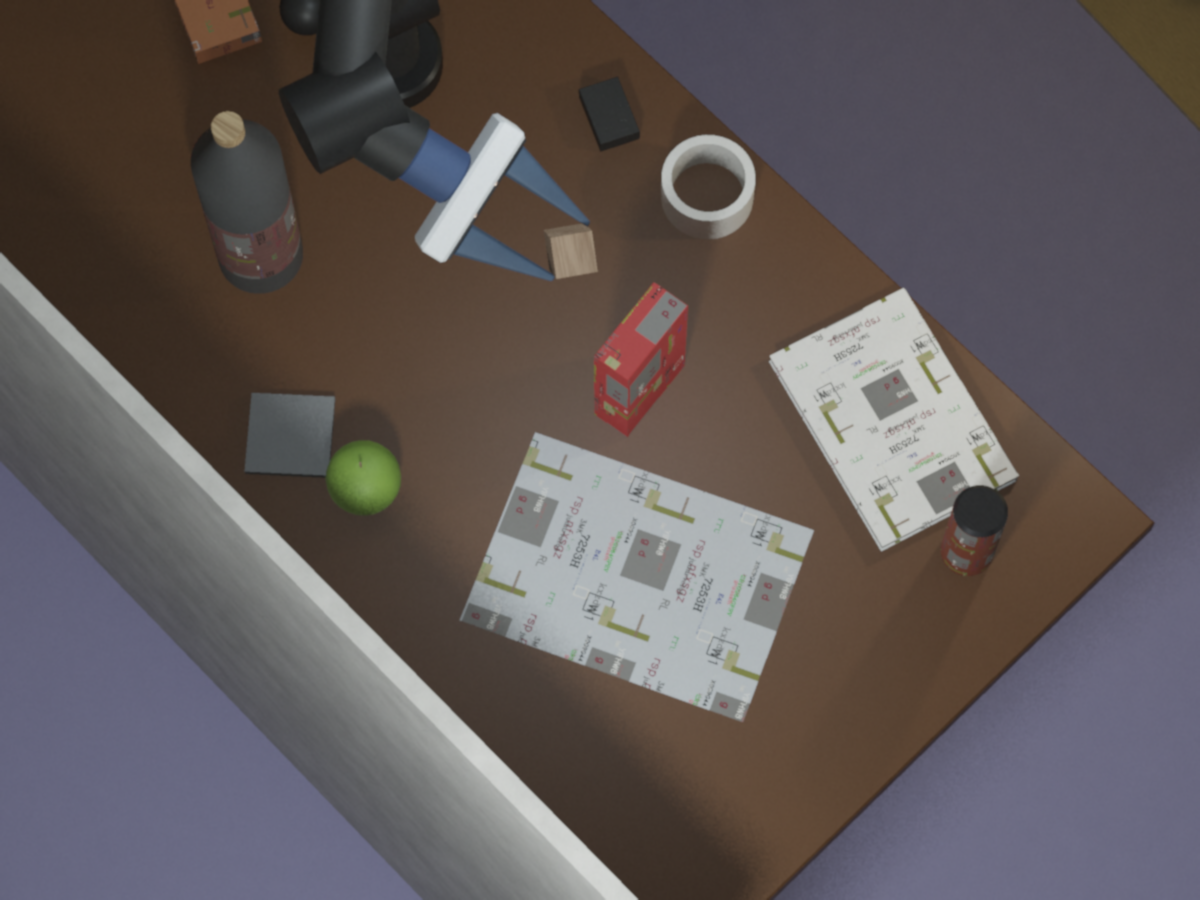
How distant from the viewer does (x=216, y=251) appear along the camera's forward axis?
3.328 m

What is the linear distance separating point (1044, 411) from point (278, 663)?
1.243 m

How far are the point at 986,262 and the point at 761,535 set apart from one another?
1.218 m

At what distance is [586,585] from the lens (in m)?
3.275

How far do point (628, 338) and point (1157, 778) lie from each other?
1309 millimetres

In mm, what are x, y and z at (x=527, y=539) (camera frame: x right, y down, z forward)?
(-72, 89, 3291)

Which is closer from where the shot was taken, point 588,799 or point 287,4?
point 588,799

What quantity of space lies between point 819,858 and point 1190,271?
0.944 metres

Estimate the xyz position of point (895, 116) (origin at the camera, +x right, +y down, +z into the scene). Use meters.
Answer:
(0.400, -0.452, 4.478)

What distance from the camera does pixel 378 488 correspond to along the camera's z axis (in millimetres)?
3246

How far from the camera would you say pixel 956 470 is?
3297mm

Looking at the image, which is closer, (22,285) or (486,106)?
(22,285)

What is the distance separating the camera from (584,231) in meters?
2.990

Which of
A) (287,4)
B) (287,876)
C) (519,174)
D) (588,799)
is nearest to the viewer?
(519,174)

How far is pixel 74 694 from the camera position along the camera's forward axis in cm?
421.6

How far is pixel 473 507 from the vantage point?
3.303m

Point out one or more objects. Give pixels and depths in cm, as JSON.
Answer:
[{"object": "book", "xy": [891, 417], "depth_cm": 331.6}]

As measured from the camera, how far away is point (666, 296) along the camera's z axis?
3198 mm
